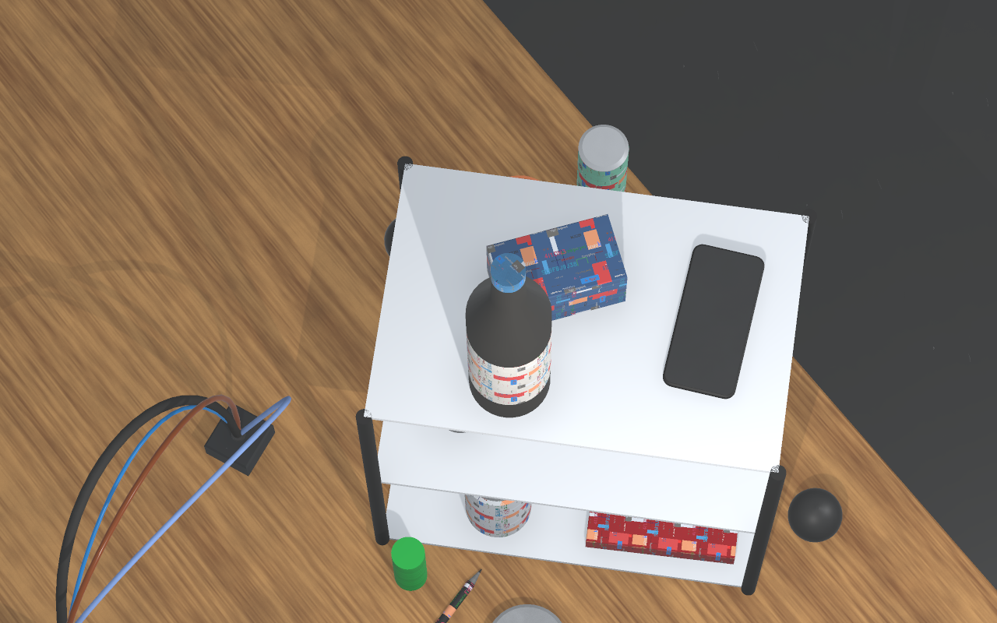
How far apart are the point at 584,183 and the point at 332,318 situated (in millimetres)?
307

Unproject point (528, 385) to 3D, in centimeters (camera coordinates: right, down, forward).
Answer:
(2.7, 6.6, 299.6)

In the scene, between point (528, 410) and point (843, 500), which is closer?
point (528, 410)

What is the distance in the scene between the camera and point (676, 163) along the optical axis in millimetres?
4559

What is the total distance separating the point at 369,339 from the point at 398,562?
286 millimetres

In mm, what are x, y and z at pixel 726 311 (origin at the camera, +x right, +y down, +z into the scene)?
(212, 0, 3100)

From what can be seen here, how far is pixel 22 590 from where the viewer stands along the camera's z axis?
3472 millimetres

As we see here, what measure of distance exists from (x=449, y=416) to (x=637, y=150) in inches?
60.62

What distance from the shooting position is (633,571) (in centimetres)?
347.0

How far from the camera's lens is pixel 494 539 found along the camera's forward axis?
3.481 meters

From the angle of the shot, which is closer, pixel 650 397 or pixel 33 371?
pixel 650 397

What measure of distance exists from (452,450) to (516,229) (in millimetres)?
271

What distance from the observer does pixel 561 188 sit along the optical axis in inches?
124.01

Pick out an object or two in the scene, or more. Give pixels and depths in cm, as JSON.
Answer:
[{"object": "phone", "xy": [713, 322], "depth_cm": 309.7}, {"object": "can", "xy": [603, 159], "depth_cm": 348.1}]

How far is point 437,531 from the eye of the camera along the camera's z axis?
348.4 centimetres

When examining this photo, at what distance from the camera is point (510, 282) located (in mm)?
2800

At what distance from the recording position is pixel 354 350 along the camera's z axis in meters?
3.556
